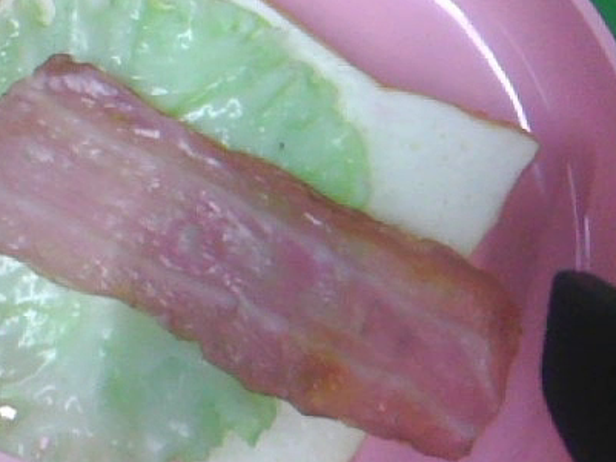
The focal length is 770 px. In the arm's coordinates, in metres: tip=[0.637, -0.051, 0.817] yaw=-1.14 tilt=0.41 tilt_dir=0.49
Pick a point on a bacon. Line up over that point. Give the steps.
Bacon: pixel (346, 315)
Where the gripper would land: (252, 290)
Offset right in the image ≈ 0.021 m
Offset up in the image ≈ -0.005 m
Image right, in the arm's axes = (cos(yaw), sin(yaw)) = (cos(-1.14), sin(-1.14)) = (0.418, -0.909)
Image up, in the arm's axes = (-sin(yaw), cos(yaw)) = (0.909, 0.418)
Move = offset right · image right + offset up · image up = 0.021 · (0.418, -0.909) + (-0.005) · (0.909, 0.418) = (0.004, -0.021) m
New position = tip + move = (0.637, -0.051) + (0.004, -0.021) = (0.641, -0.072) m
Distance to move = √(0.004² + (-0.021)²) = 0.021 m
Already lined up (within 0.02 m)? 0.021 ≥ 0.02, so no
